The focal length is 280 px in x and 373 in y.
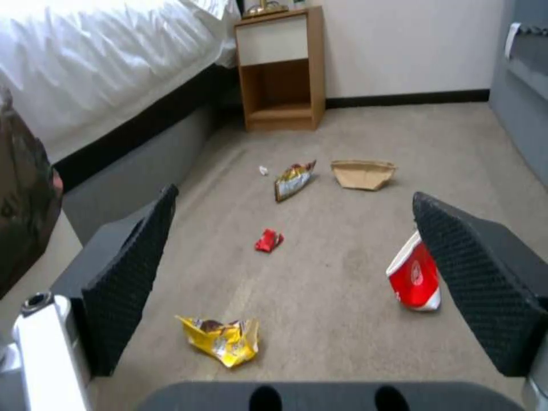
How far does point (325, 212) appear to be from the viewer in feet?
2.83

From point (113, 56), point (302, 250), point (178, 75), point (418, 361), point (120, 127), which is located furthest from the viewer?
point (178, 75)

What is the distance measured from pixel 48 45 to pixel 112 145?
0.838 ft

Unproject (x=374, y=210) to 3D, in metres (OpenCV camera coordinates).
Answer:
(0.300, 0.012, 0.834)

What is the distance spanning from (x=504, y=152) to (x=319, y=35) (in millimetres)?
894

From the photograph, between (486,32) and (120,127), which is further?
(486,32)

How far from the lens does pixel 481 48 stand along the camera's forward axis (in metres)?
1.30

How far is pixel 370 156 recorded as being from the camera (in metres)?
1.11

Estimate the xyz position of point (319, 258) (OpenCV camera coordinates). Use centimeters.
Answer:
(11.6, 10.0, 71.2)

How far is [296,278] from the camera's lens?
2.203 ft

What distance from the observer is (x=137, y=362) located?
562 mm

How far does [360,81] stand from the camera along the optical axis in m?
1.54

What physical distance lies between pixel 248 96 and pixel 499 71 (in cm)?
115.8

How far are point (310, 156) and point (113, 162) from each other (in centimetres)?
73.4

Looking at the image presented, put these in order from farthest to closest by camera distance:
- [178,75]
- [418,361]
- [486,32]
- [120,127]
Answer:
[486,32], [178,75], [120,127], [418,361]

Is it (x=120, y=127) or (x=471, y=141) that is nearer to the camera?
(x=120, y=127)

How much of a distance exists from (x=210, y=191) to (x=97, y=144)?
38.9cm

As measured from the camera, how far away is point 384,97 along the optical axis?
5.030 ft

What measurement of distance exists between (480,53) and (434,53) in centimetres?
19.7

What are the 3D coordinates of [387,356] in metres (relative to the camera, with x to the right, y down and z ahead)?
(0.202, 0.201, 0.493)

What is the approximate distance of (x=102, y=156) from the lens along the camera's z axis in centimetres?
84.5

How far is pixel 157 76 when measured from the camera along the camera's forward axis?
0.96 metres

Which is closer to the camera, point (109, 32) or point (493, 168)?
point (109, 32)
